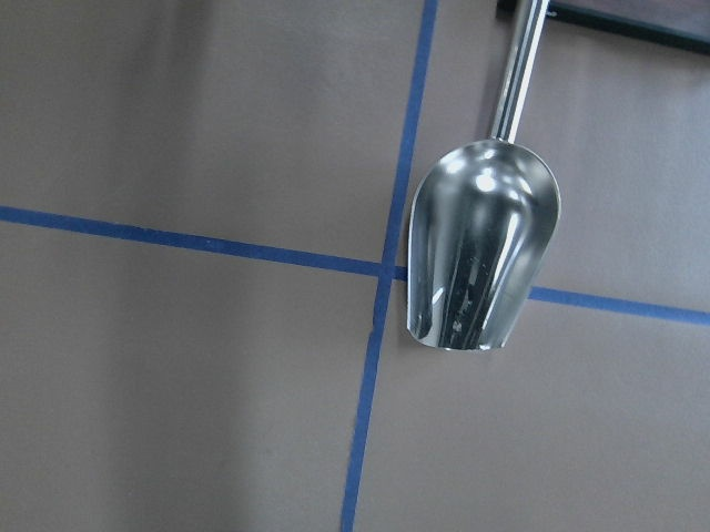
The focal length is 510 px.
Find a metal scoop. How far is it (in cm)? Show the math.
Pixel: (486, 202)
Opposite edges: (446, 156), (559, 200)
Size in the image = sqrt((559 - 446)^2 + (200 - 156)^2) = 121 px
Real size ≈ 7.9 cm
Distance from the camera = focal length * real size / size in the image = 510 * 7.9 / 121 = 33.3 cm
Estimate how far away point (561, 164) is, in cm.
37.7
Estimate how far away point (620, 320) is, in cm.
38.3
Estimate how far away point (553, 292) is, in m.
0.38
